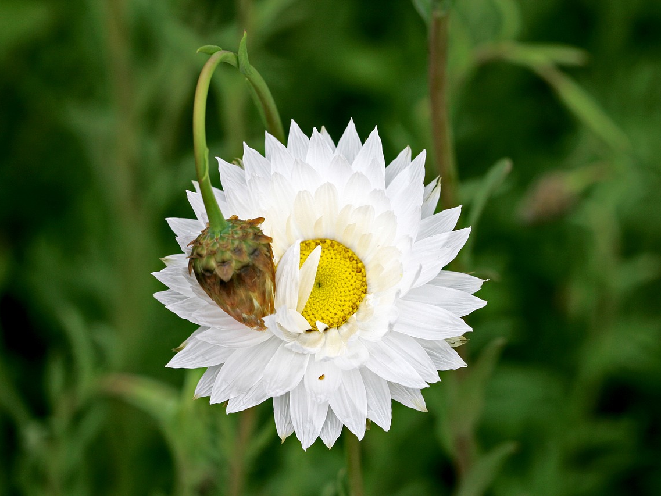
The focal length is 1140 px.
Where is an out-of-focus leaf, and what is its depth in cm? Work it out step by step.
Pixel: (532, 53)
Edges: (476, 50), (588, 56)
Apparent size = sqrt((588 - 476)^2 + (56 - 50)^2) = 112 px
Real size: about 2.2 cm
Depth = focal length * real size / apparent size = 1140 * 2.2 / 112 = 22.4 cm
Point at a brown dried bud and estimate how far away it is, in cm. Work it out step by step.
Pixel: (237, 270)
Edges: (222, 230), (259, 330)
Apparent size = sqrt((259 - 222)^2 + (330 - 230)^2) = 107 px
Real size: about 1.5 cm
Depth = focal length * real size / apparent size = 1140 * 1.5 / 107 = 16.0 cm
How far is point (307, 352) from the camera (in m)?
0.166
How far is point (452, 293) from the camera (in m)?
0.165
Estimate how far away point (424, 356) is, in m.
0.164
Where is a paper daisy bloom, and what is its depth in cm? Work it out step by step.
Pixel: (331, 286)
Edges: (283, 438), (375, 129)
Apparent size = sqrt((375 - 283)^2 + (438 - 129)^2) = 322 px
Real size: about 4.7 cm
Depth = focal length * real size / apparent size = 1140 * 4.7 / 322 = 16.6 cm
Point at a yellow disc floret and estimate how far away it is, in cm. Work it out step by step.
Pixel: (333, 283)
Edges: (333, 240), (333, 326)
Apparent size = 326 - 240 = 86 px
Real size: about 1.3 cm
Depth = focal length * real size / apparent size = 1140 * 1.3 / 86 = 17.2 cm
